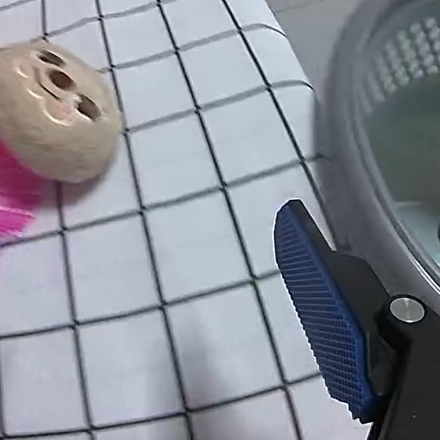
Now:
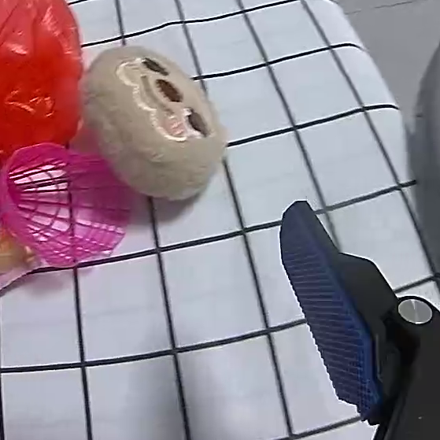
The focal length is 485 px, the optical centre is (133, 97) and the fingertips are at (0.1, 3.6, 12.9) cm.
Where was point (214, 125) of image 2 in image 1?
[106, 109]
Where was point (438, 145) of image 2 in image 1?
[341, 118]
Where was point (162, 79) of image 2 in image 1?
[55, 69]
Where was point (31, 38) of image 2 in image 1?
out of view
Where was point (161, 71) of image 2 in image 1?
[57, 62]
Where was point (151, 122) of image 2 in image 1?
[39, 109]
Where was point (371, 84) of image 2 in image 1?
[280, 63]
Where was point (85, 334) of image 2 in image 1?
out of view
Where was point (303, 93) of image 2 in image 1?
[208, 75]
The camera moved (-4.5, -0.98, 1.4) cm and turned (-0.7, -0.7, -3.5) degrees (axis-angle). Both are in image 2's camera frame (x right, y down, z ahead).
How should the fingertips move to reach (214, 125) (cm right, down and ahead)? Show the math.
Match in image 1: (106, 109)
Lens distortion: small
Without the rotation = (106, 109) rotated by (0.7, 0.7, 3.5) degrees = (111, 102)
Parallax in x = 111 - 214 = -103 px
Pixels from centre = 111 - 133 = -22 px
Depth = (focal length * move right - pixels from centre * move ahead) / parallax = (485 * (-4.5) - (-22) * 1.4) / (-103) = (-2182.5 - (-30.8)) / (-103) = -2151.7 / (-103) = 20.9 cm
Right of the camera = (x - centre x) * depth / focal length = (214 - 133) * 20.9 / 485 = 3.5 cm
Down from the camera = (y - centre y) * depth / focal length = (125 - 97) * 20.9 / 485 = 1.2 cm
From the fingertips = (right, down, depth) - fingertips = (3.5, 1.2, 20.9) - (0.1, 3.6, 12.9) = (3.4, -2.4, 8.0) cm
Between the fingers? no
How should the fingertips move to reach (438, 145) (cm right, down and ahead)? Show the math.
Match in image 1: (341, 118)
Lens distortion: too large to triangulate
Depth by eye ~ 18.6 cm
Right of the camera ~ 13.8 cm
Down from the camera ~ 2.1 cm
From the fingertips = (right, down, depth) - fingertips = (13.8, 2.1, 18.6) - (0.1, 3.6, 12.9) = (13.7, -1.5, 5.7) cm
Between the fingers? no
